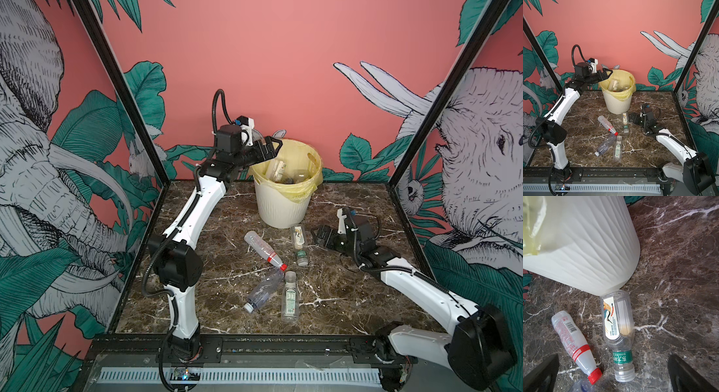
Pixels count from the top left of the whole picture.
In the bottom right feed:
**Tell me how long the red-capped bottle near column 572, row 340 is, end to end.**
19.9 centimetres.

